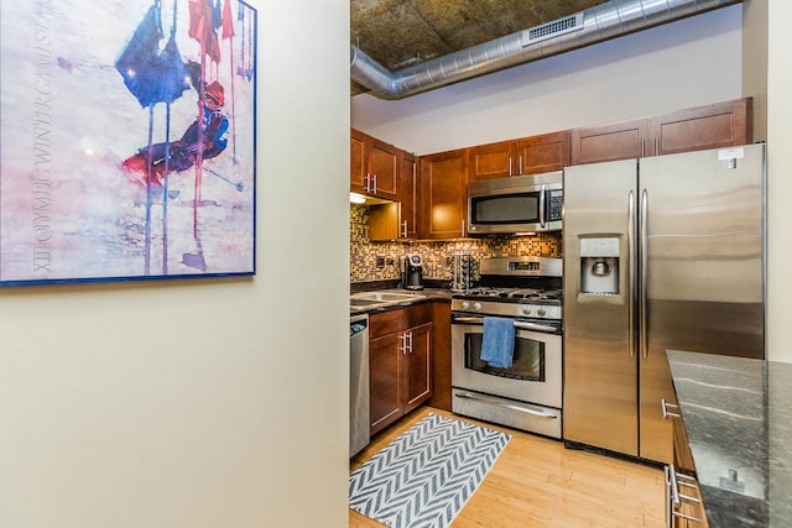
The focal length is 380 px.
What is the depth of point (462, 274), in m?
3.47
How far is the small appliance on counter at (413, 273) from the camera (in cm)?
380.7
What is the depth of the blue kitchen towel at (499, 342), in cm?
272.1
